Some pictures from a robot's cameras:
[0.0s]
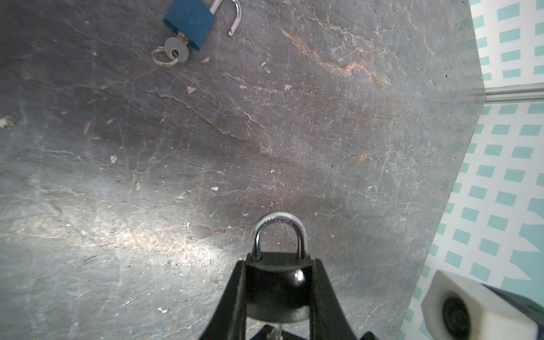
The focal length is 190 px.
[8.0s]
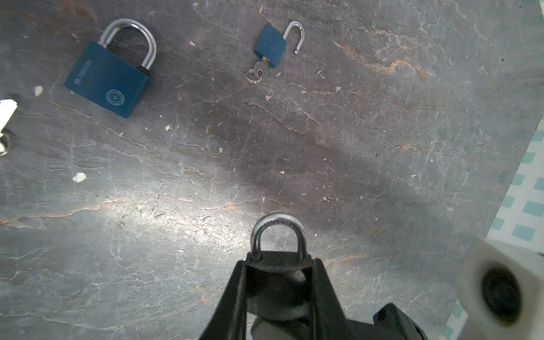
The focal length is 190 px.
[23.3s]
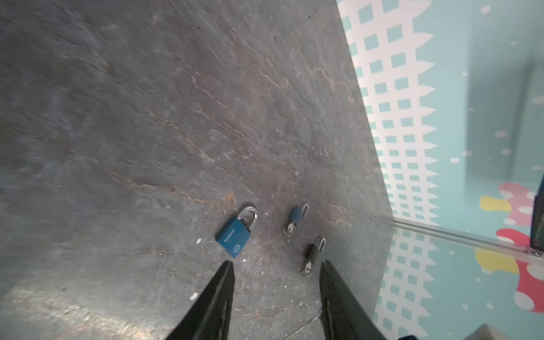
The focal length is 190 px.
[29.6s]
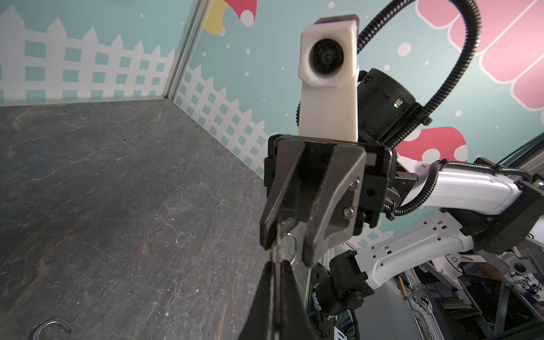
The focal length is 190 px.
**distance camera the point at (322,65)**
I'd say 129 millimeters.

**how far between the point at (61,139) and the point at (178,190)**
It's about 232 millimeters.

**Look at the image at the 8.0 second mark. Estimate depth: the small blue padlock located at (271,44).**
I'd estimate 174 millimeters.

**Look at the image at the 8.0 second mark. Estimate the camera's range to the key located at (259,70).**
Estimated at 179 millimeters.

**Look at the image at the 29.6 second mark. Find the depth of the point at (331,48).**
The depth is 122 millimeters.

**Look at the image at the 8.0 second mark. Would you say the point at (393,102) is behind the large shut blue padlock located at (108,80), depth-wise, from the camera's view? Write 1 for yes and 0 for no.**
1

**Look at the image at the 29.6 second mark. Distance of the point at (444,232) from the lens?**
Estimated at 344 millimeters.

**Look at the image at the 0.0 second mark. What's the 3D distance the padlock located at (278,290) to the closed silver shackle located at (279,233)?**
Just about 140 millimeters.

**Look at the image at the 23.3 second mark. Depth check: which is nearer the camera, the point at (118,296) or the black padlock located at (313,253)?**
Closer: the point at (118,296)

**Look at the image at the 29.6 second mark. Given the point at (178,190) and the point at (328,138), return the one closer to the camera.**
That would be the point at (328,138).

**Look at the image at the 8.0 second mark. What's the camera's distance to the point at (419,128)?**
About 293 millimeters from the camera.

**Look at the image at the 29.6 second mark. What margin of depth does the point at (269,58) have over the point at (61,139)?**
Close to 246 millimeters.

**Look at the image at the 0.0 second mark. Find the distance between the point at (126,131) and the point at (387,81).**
They're about 312 millimeters apart.

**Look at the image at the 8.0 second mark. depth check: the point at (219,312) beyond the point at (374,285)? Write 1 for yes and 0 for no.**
0

